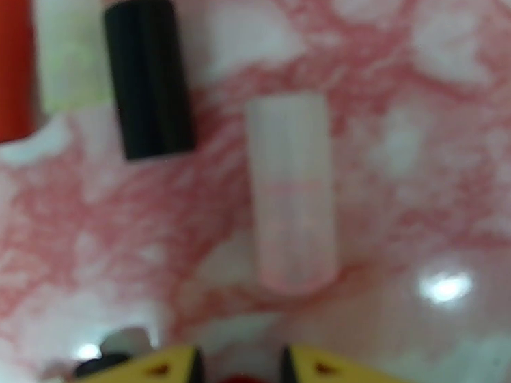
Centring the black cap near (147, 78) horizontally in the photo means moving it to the right.
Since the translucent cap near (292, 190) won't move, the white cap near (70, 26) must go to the right in the image to meet it.
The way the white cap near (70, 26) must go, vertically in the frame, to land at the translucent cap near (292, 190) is down.
